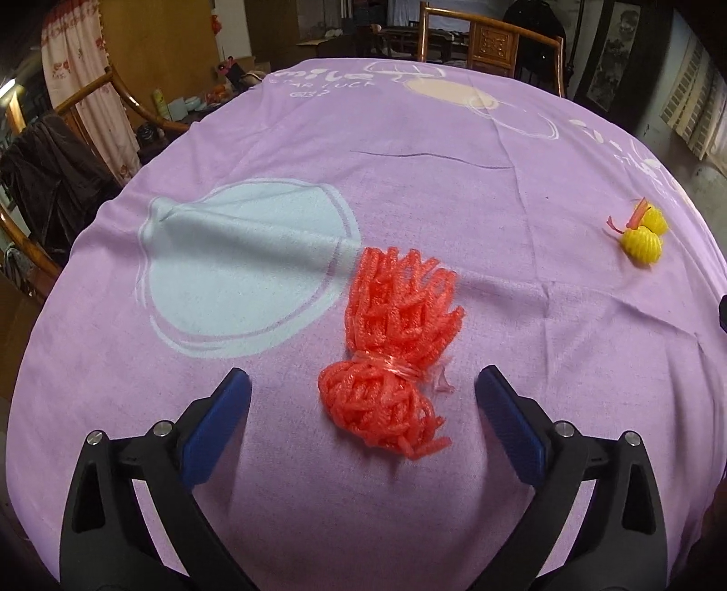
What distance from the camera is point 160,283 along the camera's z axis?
0.142m

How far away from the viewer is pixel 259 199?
0.179 metres

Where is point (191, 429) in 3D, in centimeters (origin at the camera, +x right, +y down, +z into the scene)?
(-5.1, 4.1, 6.4)

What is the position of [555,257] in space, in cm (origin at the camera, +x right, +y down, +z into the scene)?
(12.5, -2.3, 15.2)

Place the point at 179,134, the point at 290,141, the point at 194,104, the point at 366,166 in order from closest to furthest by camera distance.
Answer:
the point at 366,166 → the point at 290,141 → the point at 179,134 → the point at 194,104

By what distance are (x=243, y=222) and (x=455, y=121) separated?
262mm

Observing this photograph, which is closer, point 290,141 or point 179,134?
point 290,141

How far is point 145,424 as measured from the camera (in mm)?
95

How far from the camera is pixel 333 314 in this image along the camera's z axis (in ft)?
0.430

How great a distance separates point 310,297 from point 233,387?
0.194ft

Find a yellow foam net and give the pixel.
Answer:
(643, 237)

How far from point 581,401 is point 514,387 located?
4.3cm

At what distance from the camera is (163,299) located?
0.136 metres

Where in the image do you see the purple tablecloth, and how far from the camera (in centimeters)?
(409, 159), 21.0 centimeters

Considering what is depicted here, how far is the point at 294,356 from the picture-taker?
0.392ft

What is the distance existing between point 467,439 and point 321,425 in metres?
0.060

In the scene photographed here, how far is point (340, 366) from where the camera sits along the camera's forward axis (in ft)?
0.305

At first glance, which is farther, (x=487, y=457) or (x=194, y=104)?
(x=194, y=104)

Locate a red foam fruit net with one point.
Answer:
(386, 355)

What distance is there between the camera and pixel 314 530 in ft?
0.256
